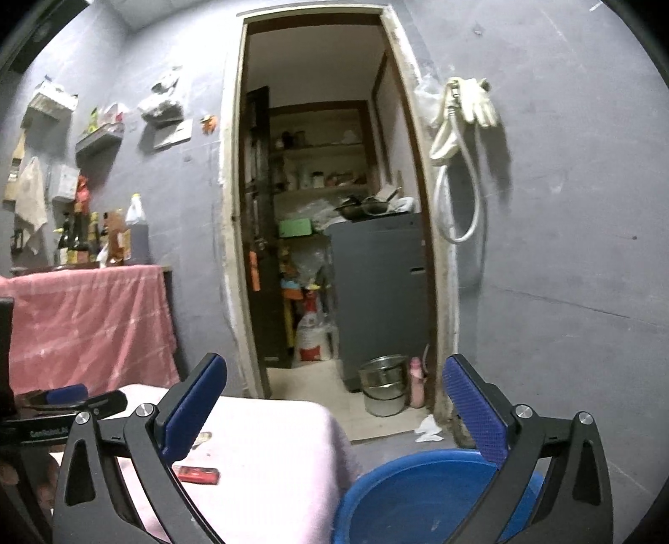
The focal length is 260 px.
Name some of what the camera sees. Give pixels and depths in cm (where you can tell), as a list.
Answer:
- grey cabinet [382,289]: 119.6 cm
- blue bin [418,500]
- doorway [325,234]
- steel pot [382,381]: 97.5 cm

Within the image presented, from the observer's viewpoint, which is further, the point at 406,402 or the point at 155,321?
the point at 406,402

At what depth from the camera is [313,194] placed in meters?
2.03

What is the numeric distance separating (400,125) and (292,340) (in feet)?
5.34

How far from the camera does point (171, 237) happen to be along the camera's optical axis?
0.77m

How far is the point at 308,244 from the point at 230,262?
1221 millimetres

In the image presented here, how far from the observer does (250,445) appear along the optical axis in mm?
260

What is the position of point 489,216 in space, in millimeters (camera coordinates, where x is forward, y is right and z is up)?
(704, 492, 180)

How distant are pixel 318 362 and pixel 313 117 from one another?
203.9cm

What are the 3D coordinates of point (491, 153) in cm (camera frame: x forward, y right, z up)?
(62.3, 47.9, 36.4)

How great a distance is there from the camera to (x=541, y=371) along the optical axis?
1.556 ft

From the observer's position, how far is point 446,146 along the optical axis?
2.212 ft

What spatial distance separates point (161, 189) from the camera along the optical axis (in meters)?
0.75

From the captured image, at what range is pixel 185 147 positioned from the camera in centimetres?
75.2

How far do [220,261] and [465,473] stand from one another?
33.17 inches

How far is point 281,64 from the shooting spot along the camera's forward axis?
4.552 ft

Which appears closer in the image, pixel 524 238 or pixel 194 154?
pixel 524 238

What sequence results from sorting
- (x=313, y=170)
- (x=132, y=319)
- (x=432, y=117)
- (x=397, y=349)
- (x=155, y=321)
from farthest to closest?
(x=313, y=170)
(x=397, y=349)
(x=432, y=117)
(x=155, y=321)
(x=132, y=319)
